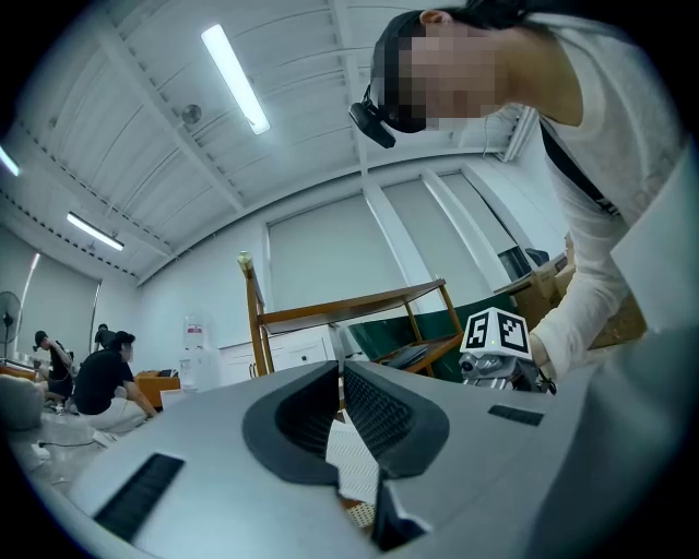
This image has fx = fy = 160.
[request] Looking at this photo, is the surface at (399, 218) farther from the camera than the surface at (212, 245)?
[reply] Nope.
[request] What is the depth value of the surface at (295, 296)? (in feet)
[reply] 6.6
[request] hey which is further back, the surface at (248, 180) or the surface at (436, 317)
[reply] surface at (248, 180)
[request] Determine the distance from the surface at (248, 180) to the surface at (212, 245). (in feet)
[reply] 4.3
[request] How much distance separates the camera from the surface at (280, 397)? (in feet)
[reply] 0.2
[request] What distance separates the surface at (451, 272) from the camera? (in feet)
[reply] 6.0
